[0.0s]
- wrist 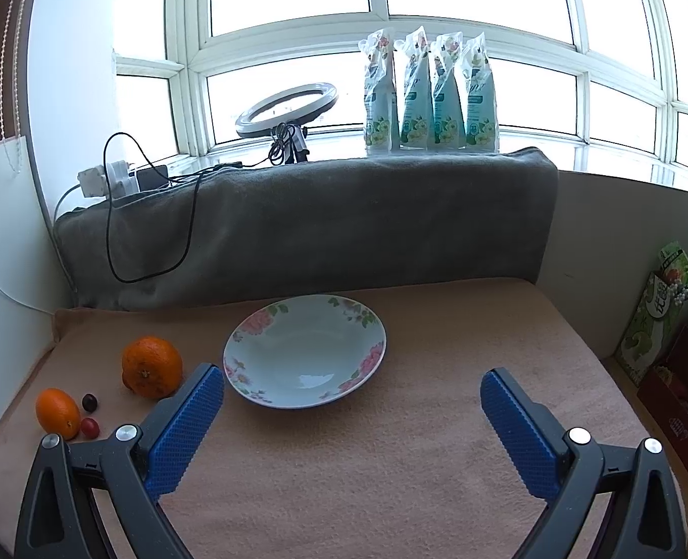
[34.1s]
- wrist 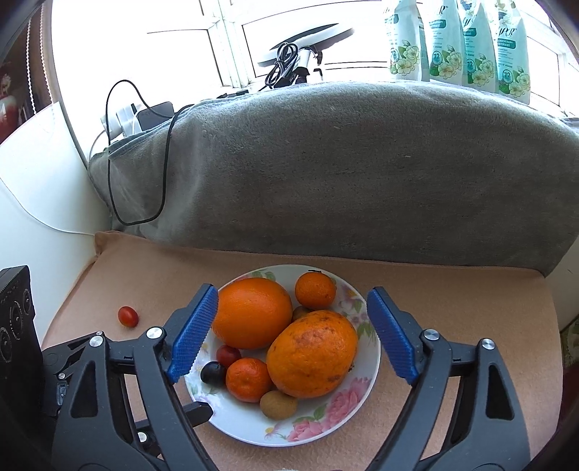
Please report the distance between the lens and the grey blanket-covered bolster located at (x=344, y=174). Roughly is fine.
It's 16 cm away.

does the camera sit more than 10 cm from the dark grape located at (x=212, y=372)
yes

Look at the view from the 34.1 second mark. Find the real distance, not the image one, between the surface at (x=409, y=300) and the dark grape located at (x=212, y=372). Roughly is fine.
Roughly 19 cm in a straight line.

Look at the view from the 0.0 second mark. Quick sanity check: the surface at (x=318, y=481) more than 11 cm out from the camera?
yes

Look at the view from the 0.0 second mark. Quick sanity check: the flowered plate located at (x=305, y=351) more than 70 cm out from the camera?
no

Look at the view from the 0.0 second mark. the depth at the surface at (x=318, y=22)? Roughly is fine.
I'd say 79 cm.

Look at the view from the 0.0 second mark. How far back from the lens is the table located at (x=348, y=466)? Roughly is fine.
The depth is 22 cm.

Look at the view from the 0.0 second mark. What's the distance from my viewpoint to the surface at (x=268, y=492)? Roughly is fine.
It's about 20 cm away.

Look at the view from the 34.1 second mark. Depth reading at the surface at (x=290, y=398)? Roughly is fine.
It's roughly 13 cm from the lens.

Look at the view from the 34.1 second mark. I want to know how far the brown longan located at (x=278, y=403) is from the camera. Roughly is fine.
13 cm or so.

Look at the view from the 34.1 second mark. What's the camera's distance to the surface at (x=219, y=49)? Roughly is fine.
Depth: 69 cm.

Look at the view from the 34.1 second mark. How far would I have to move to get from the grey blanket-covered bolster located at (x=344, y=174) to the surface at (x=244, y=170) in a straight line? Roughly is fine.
About 8 cm apart.

